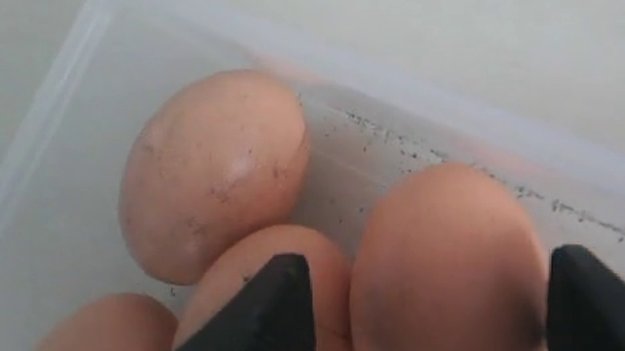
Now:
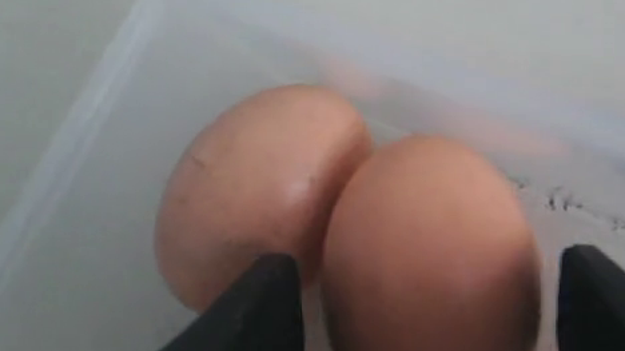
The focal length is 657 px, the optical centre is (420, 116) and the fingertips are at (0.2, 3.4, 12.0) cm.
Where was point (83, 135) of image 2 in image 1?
[50, 116]
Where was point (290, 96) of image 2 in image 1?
[235, 85]
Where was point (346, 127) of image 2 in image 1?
[290, 113]
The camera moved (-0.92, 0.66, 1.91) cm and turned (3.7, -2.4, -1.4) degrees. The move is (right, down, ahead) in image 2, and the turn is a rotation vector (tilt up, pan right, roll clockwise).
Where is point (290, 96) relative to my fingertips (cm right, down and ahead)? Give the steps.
Match in image 1: (235, 85)
Lens distortion: small
With the camera's turn undone = (235, 85) rotated by (-3.7, 2.4, 1.4) degrees = (265, 123)
Disparity in y = 123 - 96 = 27 px
Pixels from centre = 123 - 116 = 7 px
Depth = (focal length * move down - pixels from centre * move ahead) / disparity = (657 * 0.66 - 7 * 1.91) / 27 = (433.62 - 13.37) / 27 = 420.25 / 27 = 15.6 cm
Right of the camera = (x - centre x) * depth / focal length = (290 - 420) * 15.6 / 657 = -3.1 cm
Down from the camera = (y - centre y) * depth / focal length = (96 - 116) * 15.6 / 657 = -0.5 cm
Offset = (right, down, depth) - fingertips = (-3.1, -0.5, 15.6) - (0.2, 3.4, 12.0) = (-3.3, -3.9, 3.6) cm
Is that point where the fingertips would close? no
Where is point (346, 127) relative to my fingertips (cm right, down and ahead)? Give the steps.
Match in image 1: (290, 113)
Lens distortion: small
With the camera's turn undone = (290, 113) rotated by (-3.7, 2.4, 1.4) degrees = (318, 153)
Disparity in x = 318 - 346 = -28 px
Pixels from centre = 318 - 420 = -102 px
Depth = (focal length * move right - pixels from centre * move ahead) / disparity = (657 * (-0.92) - (-102) * 1.91) / (-28) = (-604.44 - (-194.82)) / (-28) = -409.62 / (-28) = 14.6 cm
Right of the camera = (x - centre x) * depth / focal length = (346 - 420) * 14.6 / 657 = -1.6 cm
Down from the camera = (y - centre y) * depth / focal length = (127 - 116) * 14.6 / 657 = 0.2 cm
Offset = (right, down, depth) - fingertips = (-1.6, 0.2, 14.6) - (0.2, 3.4, 12.0) = (-1.8, -3.2, 2.6) cm
Is that point where the fingertips would close? no
